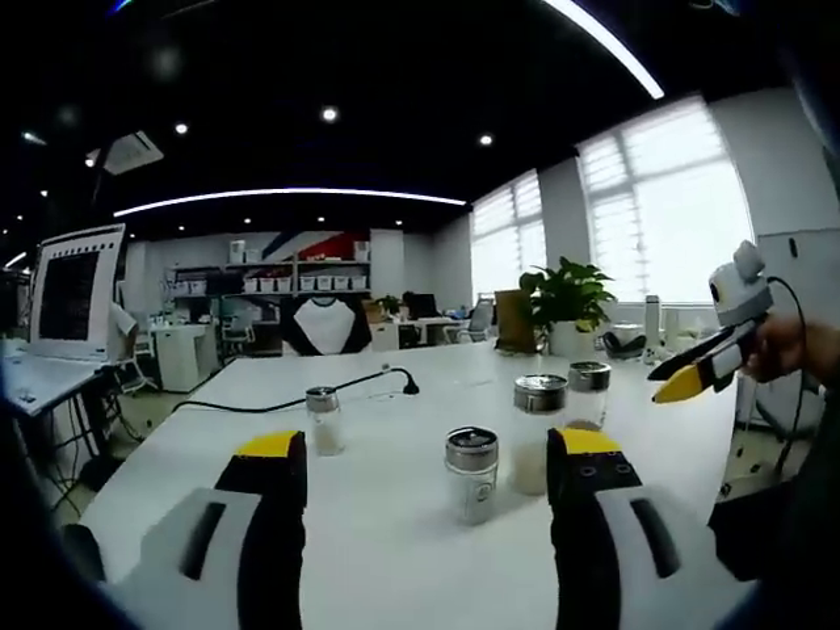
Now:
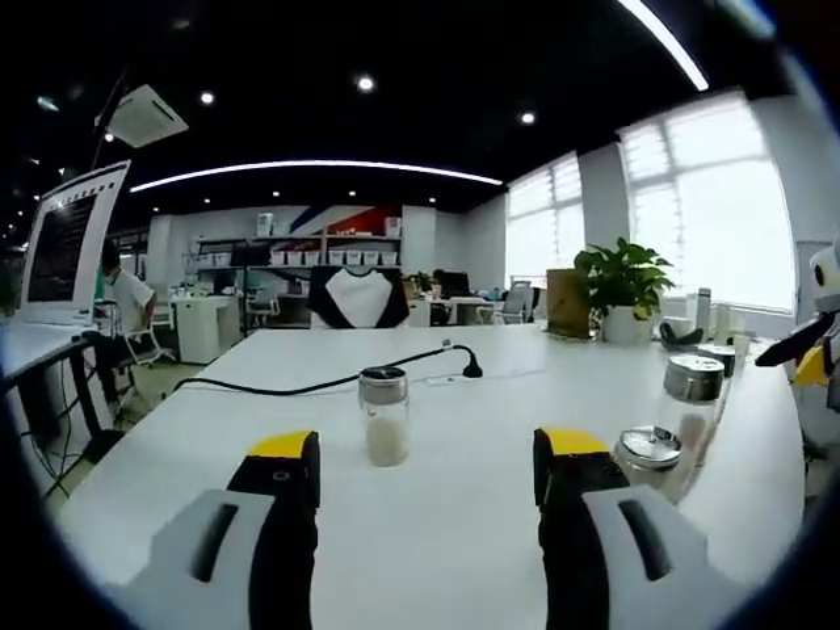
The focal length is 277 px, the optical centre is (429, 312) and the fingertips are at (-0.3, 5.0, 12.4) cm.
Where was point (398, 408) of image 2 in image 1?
[335, 416]
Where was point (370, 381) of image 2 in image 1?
[312, 396]
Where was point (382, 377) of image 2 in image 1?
[320, 394]
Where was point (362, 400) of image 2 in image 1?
[309, 411]
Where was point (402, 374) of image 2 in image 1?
[333, 392]
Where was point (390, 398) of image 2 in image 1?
[326, 408]
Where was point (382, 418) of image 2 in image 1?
[325, 424]
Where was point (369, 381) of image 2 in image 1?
[311, 396]
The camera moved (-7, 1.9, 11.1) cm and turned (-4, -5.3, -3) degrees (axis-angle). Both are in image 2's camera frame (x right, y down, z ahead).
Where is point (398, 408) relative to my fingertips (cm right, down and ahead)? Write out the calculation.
Same point in image 1: (335, 416)
Lens distortion: too large to triangulate
Depth ≈ 22.9 cm
Right of the camera ≈ -2.7 cm
Down from the camera ≈ 8.3 cm
Offset = (right, down, depth) − fingertips = (-2.7, 8.3, 22.9) − (-0.3, 5.0, 12.4) = (-2.4, 3.3, 10.5) cm
Between the fingers? no
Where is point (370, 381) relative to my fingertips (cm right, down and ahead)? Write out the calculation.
Same point in image 1: (312, 396)
Lens distortion: too large to triangulate
Depth ≈ 22.2 cm
Right of the camera ≈ -4.9 cm
Down from the camera ≈ 5.8 cm
Offset = (right, down, depth) − fingertips = (-4.9, 5.8, 22.2) − (-0.3, 5.0, 12.4) = (-4.6, 0.8, 9.8) cm
Between the fingers? no
